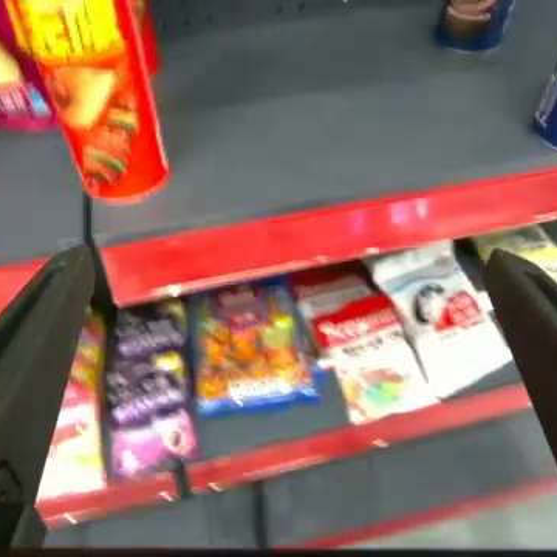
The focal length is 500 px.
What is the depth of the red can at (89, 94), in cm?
30.4
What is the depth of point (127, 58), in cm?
28.6
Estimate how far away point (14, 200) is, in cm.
35.7
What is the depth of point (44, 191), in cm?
36.3
